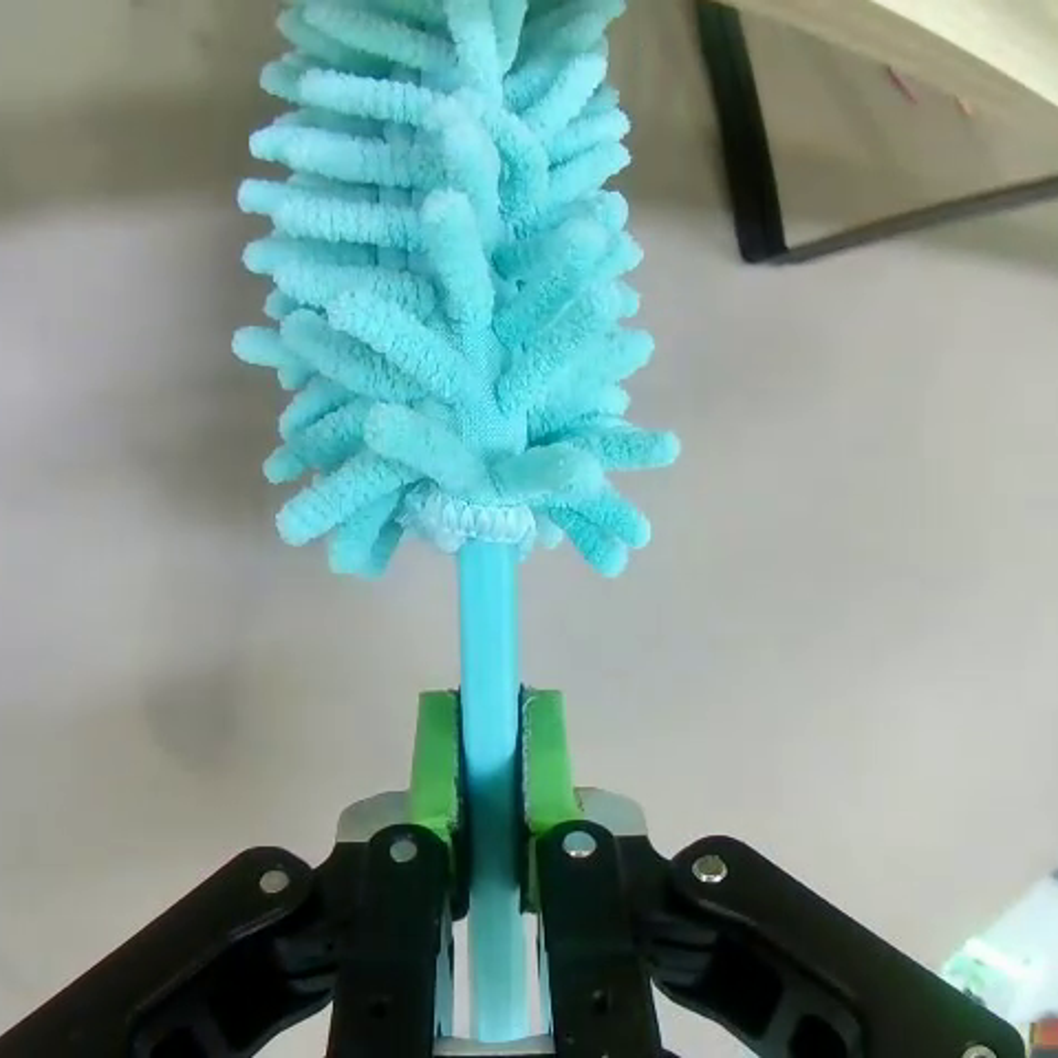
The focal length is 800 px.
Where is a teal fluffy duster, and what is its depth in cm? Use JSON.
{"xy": [448, 254], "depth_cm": 11.3}
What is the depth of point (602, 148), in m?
0.13
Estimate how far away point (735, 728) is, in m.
0.29
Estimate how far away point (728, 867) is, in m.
0.10
